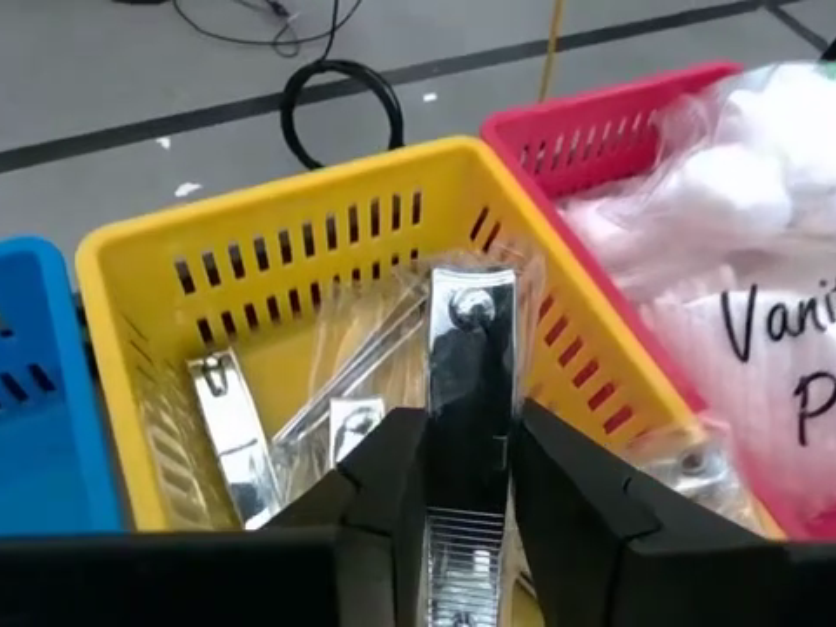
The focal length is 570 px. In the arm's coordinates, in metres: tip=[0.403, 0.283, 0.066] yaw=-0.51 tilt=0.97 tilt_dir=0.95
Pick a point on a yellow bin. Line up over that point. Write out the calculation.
Yellow bin: at (159, 262)
Spot straight below the gripper: (466, 417)
Error right in the image ≈ -0.073 m
Error up in the image ≈ 0.047 m
Image right, in the arm's axes = (cos(yaw), sin(yaw)) = (cos(-0.51), sin(-0.51)) = (0.873, -0.488)
Image up, in the arm's axes = (-sin(yaw), cos(yaw)) = (0.488, 0.873)
Move = error right * image right + error up * image up = -0.073 * (0.873, -0.488) + 0.047 * (0.488, 0.873) = (-0.041, 0.077) m
New position = tip + move = (0.403, 0.283) + (-0.041, 0.077) = (0.362, 0.360) m
Length of the move = sqrt((-0.041)^2 + 0.077^2) = 0.087 m
Lined up before moving (within 0.02 m)? 0.087 >= 0.02, so no
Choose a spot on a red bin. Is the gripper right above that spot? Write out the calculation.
Red bin: at (584, 141)
Spot straight below the gripper: (466, 417)
Error right in the image ≈ 0.051 m
Error up in the image ≈ 0.112 m
Image right, in the arm's axes = (cos(yaw), sin(yaw)) = (cos(-0.51), sin(-0.51)) = (0.873, -0.488)
Image up, in the arm's axes = (-sin(yaw), cos(yaw)) = (0.488, 0.873)
Move = error right * image right + error up * image up = 0.051 * (0.873, -0.488) + 0.112 * (0.488, 0.873) = (0.099, 0.073) m
New position = tip + move = (0.403, 0.283) + (0.099, 0.073) = (0.502, 0.356) m
Length of the move = sqrt(0.099^2 + 0.073^2) = 0.123 m
Lined up (within 0.02 m)? 0.123 >= 0.02, so no
